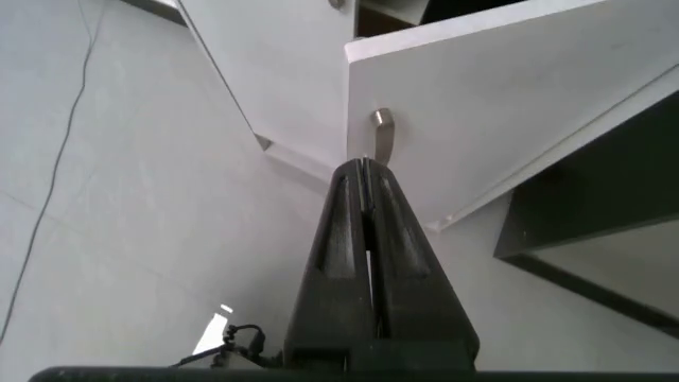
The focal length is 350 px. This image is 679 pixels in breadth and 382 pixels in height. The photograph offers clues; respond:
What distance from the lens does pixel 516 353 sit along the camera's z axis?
0.841 metres

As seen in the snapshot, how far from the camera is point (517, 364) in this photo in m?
0.838

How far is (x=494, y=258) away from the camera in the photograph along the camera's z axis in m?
0.916

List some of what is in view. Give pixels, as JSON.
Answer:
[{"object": "half-open white cabinet door", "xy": [509, 96]}]
